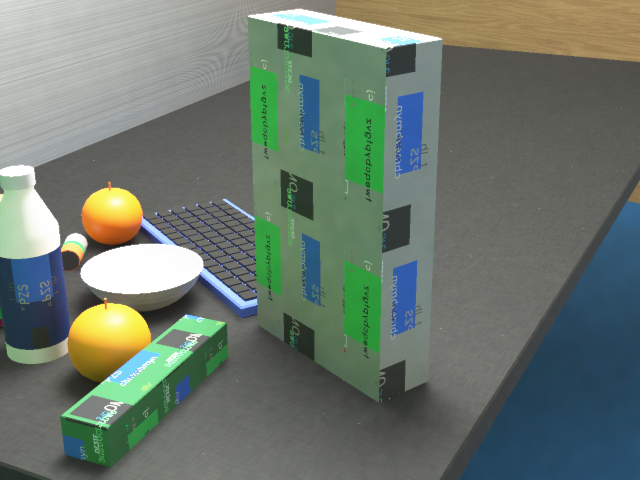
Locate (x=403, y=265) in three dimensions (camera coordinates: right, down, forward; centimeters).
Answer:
(6.9, 2.1, 80.0)

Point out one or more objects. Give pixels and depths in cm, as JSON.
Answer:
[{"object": "box", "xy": [143, 391], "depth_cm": 78.5}]

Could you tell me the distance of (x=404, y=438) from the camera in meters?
0.786

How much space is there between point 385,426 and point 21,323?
348 mm

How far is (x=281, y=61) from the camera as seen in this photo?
828 mm

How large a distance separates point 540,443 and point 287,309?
1.141 meters

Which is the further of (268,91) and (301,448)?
(268,91)

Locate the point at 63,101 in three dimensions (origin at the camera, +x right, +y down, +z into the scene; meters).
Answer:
(-0.419, -0.226, 1.572)

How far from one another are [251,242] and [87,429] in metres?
0.423

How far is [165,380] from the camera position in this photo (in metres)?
0.808

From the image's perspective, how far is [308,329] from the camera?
896mm

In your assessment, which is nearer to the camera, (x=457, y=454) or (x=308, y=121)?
(x=457, y=454)

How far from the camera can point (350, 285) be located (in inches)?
32.52

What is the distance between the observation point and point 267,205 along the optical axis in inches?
35.50

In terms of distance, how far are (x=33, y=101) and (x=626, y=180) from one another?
2.977ft

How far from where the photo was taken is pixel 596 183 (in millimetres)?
1367

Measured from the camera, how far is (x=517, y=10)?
3.204 m

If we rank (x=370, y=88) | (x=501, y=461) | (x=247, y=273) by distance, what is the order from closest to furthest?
(x=370, y=88) < (x=247, y=273) < (x=501, y=461)
